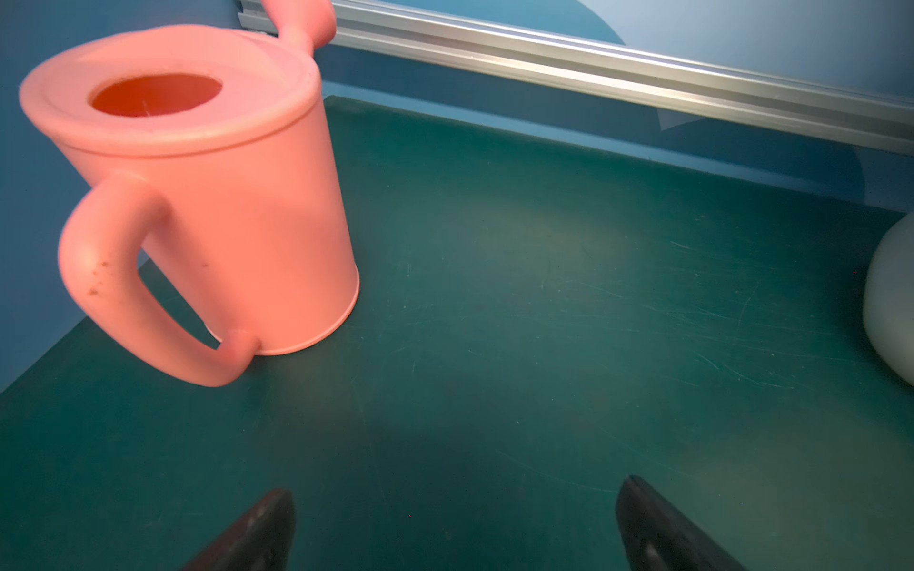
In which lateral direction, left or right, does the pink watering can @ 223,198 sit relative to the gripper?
left

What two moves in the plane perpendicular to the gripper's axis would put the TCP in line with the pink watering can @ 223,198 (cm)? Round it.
8 cm to the left / 7 cm up

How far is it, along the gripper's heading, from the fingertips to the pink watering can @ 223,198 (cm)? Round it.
5 cm

